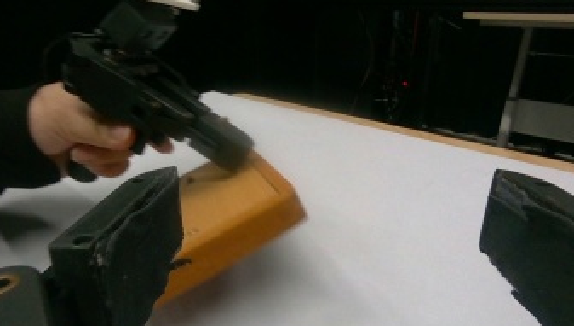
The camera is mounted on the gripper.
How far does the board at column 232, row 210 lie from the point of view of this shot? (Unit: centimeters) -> 21.5
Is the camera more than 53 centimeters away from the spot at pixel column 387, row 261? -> Nope
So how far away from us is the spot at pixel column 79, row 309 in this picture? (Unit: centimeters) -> 6.6
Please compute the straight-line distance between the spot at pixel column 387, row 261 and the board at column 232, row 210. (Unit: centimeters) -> 13.5
